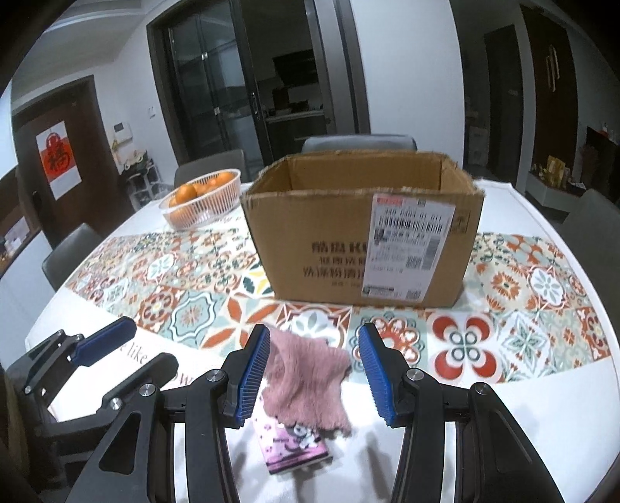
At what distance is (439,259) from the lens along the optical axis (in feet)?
0.70

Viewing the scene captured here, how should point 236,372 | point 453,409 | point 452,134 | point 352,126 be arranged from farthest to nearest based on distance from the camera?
point 352,126
point 452,134
point 236,372
point 453,409

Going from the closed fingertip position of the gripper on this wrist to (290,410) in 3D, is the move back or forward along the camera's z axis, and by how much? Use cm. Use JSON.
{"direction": "forward", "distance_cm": 4.3}

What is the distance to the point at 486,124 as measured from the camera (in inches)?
87.21

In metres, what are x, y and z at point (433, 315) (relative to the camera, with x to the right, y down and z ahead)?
(0.144, 0.058, 0.256)

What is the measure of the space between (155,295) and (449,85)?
159.0cm

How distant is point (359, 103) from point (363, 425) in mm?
1468

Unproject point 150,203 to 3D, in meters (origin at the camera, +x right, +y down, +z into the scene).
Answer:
(-0.769, -0.297, 0.905)

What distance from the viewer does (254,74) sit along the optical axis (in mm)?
1186

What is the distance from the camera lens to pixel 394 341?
9.47 inches

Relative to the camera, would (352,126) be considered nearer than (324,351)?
No

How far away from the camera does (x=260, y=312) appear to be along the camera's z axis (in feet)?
1.00

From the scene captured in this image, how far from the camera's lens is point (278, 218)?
22.6cm

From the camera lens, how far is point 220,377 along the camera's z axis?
7.7cm

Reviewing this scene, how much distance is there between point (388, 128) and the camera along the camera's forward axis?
1.19 metres

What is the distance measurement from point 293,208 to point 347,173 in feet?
0.48

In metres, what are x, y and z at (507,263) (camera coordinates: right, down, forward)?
(0.310, -0.005, 0.291)

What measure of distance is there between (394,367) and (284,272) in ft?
0.67

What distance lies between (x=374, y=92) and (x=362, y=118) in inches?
7.34

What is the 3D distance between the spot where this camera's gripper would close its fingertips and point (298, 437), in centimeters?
10.5

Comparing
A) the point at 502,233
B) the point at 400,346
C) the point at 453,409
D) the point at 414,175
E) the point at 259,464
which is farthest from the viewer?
the point at 502,233

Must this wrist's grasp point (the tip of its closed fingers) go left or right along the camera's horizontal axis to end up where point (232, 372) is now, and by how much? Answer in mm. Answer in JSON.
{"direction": "left", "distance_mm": 33}

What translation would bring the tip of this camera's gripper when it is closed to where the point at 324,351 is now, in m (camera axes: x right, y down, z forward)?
(0.009, 0.042, 0.084)

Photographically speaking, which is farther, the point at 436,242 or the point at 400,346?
the point at 400,346

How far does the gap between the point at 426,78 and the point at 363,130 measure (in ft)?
1.73

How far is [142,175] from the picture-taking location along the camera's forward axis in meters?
1.57

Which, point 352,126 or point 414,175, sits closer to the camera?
point 414,175
